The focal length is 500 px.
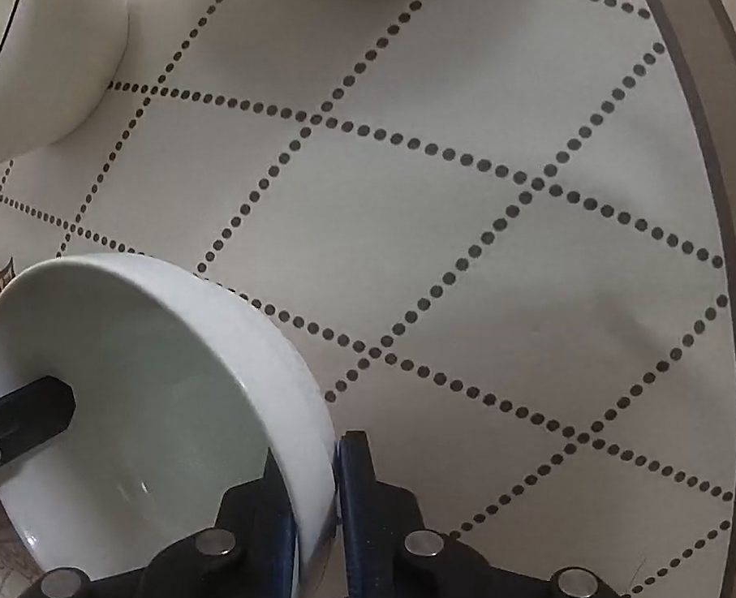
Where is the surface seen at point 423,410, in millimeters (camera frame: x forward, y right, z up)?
(136, 16, -31)

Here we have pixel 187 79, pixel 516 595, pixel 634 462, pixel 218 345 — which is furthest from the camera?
pixel 187 79

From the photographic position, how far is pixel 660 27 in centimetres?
10.3

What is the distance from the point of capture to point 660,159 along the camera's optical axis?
0.109 meters

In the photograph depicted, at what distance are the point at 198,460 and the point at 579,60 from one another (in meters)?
0.166

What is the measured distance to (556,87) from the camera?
115 mm

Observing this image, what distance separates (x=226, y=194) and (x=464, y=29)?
0.085 meters

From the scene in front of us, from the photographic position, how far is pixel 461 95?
12.2 cm

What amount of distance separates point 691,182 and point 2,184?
261 millimetres

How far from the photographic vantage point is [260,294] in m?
0.146

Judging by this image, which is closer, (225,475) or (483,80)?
(483,80)

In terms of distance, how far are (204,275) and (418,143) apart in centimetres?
7.7

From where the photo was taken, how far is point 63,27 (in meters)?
0.112

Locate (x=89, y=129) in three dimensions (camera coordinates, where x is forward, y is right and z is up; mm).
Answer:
(160, -103, 66)

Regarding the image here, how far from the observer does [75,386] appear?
14.1cm

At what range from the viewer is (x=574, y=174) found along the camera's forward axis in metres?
0.116

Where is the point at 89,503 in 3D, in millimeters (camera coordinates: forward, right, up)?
(141, -94, -70)

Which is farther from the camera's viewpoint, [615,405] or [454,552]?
[615,405]

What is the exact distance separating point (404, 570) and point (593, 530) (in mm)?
82

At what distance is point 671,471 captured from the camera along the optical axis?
0.116m

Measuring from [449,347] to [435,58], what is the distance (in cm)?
7.8

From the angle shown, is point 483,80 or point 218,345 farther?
point 483,80

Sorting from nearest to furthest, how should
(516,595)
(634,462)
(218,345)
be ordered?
(516,595)
(218,345)
(634,462)
